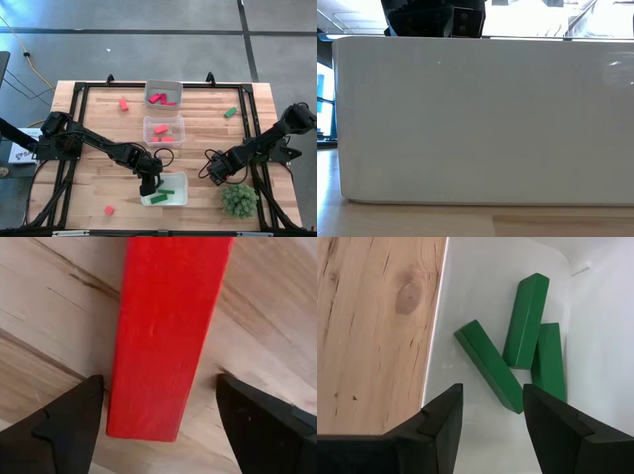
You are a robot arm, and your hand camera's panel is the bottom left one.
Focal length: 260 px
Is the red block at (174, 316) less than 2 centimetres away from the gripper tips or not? No
